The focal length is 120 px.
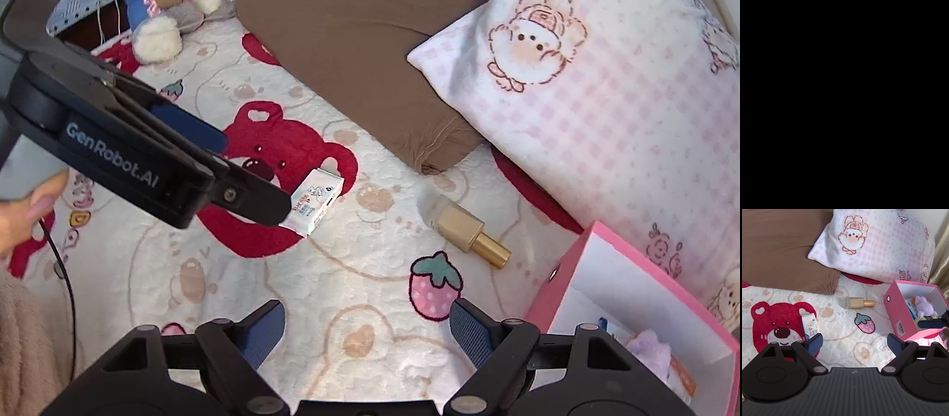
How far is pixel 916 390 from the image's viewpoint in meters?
0.040

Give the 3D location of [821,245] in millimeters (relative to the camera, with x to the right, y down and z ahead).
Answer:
(-86, -225, 348)

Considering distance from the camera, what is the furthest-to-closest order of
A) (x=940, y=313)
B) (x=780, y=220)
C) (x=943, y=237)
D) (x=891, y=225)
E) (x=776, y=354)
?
(x=943, y=237), (x=940, y=313), (x=891, y=225), (x=780, y=220), (x=776, y=354)

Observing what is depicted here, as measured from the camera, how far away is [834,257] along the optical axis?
36.0 cm

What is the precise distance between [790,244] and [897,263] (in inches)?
17.64

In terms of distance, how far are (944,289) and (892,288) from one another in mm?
550

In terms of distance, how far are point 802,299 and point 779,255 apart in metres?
0.180

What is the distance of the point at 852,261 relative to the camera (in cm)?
37.7

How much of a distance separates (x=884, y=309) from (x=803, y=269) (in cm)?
33.4

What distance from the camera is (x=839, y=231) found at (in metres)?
0.320

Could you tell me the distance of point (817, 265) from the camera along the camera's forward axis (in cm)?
37.6

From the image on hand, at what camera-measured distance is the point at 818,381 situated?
0.053 metres

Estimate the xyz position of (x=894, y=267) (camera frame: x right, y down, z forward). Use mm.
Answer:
(217, -199, 469)

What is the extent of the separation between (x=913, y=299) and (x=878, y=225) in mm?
346

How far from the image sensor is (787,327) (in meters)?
0.335

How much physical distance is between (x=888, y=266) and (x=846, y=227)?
0.809 feet

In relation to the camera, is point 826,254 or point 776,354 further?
point 826,254

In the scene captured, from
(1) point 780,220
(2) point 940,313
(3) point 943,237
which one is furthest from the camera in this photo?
(3) point 943,237

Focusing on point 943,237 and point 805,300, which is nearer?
point 805,300

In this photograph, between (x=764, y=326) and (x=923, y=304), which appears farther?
(x=923, y=304)

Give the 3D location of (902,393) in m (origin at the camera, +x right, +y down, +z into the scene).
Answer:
(0.026, 0.038, 0.041)

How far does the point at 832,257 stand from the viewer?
1.190 feet

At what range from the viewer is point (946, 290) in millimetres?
576
